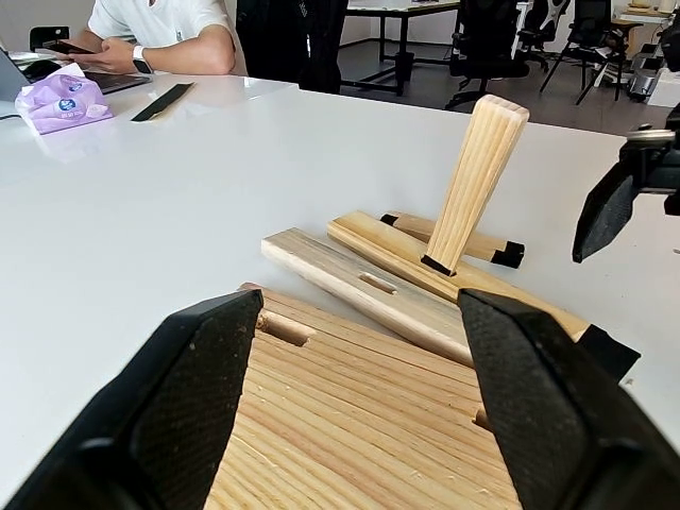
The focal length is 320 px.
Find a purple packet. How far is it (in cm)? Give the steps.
Pixel: (48, 106)
Edge pixels: (27, 122), (98, 86)
Apparent size = √((98 - 27)² + (122 - 86)²) = 80 px
Actual size ≈ 12.4 cm
Distance = focal length · actual size / apparent size = 320 · 12.4 / 80 = 49.6 cm
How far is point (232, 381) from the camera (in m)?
0.077
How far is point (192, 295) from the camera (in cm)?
25.3
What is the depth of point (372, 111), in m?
0.596
